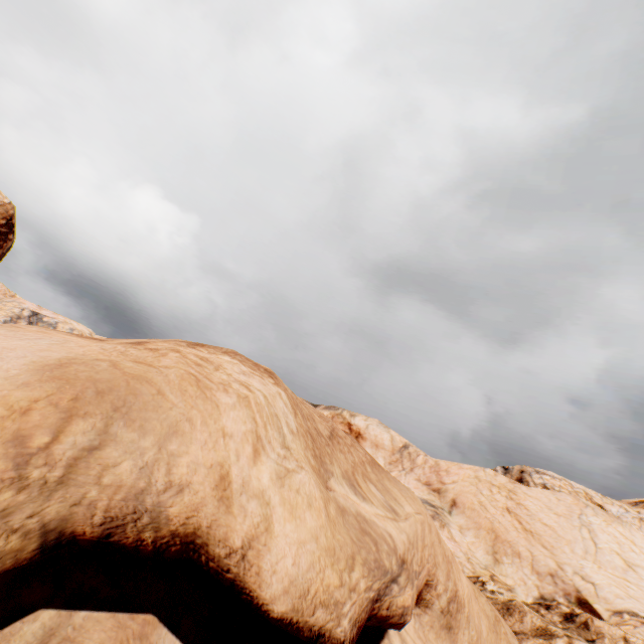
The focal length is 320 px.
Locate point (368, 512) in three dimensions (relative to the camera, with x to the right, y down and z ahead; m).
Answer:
(0.78, 3.19, 5.39)

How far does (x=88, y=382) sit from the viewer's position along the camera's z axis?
3.11m

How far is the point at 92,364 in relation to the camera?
340cm

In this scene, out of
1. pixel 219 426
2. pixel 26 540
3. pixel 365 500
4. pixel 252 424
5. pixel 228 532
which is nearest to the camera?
pixel 26 540

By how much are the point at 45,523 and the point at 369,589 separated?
3.75m

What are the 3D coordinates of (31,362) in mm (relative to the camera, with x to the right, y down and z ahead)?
(-2775, 390, 3078)

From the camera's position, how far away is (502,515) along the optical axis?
2159 centimetres

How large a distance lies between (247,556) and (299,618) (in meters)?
0.92

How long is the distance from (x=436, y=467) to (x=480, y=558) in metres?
8.54

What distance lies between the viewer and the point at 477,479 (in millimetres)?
25094

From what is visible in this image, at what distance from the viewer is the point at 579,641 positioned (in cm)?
910

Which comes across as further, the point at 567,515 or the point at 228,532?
the point at 567,515

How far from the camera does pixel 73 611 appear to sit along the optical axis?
300 cm

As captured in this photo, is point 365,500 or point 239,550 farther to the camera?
point 365,500

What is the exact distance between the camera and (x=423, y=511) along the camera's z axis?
23.7 feet

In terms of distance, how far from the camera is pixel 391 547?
493 centimetres

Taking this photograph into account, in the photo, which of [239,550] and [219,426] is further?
[219,426]

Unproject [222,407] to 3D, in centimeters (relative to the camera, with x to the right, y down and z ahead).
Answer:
(-124, 106, 403)

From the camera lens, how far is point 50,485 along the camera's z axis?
2.53 m

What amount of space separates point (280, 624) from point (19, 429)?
10.4 ft

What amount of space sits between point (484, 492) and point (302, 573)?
2541 cm

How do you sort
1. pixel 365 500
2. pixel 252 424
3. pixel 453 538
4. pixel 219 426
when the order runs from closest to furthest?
pixel 219 426
pixel 252 424
pixel 365 500
pixel 453 538

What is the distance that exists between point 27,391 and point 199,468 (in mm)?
1689
